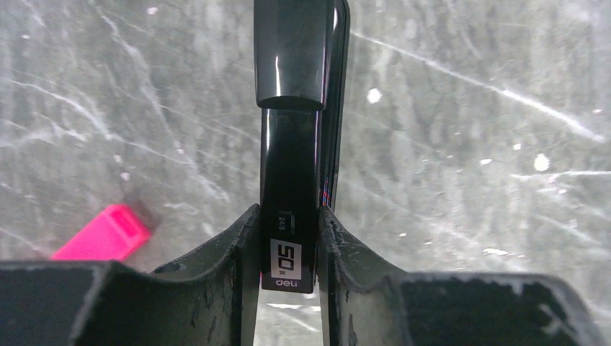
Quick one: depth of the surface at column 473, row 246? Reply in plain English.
The camera is 16.6 centimeters from the surface at column 473, row 246.
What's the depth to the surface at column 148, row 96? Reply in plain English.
17.2 centimeters.
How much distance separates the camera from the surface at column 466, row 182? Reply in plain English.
16.5 centimeters.
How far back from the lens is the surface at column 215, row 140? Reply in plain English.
About 17.1 centimeters.
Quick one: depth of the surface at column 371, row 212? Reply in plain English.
Estimated at 16.8 centimeters.
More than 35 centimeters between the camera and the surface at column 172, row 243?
no
